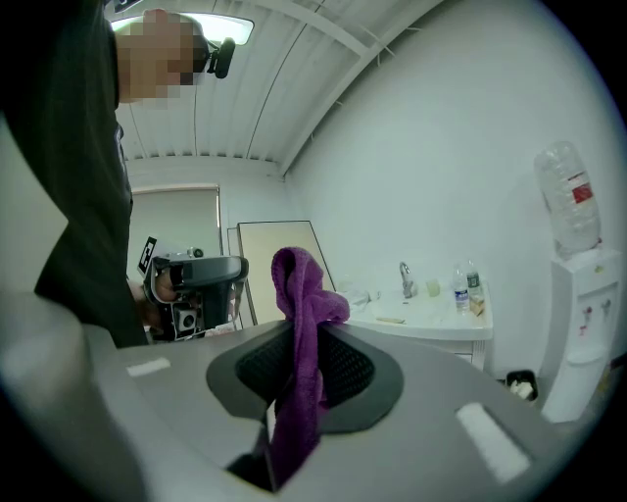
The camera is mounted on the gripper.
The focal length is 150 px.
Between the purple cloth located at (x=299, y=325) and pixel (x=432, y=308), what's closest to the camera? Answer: purple cloth located at (x=299, y=325)
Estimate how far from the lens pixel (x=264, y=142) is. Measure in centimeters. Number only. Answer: 167.0
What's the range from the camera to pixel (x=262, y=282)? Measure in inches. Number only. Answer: 51.8
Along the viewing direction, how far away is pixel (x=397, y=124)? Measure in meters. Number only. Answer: 0.835
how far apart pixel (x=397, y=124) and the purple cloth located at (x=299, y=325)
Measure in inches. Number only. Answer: 55.3
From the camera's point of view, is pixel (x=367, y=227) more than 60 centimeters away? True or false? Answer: True.
